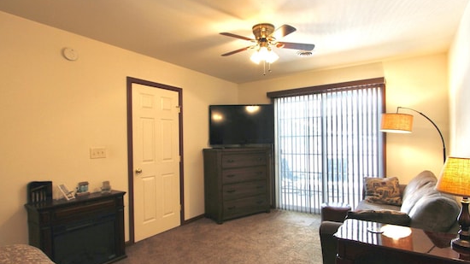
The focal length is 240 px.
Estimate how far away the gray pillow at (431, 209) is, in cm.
172.1
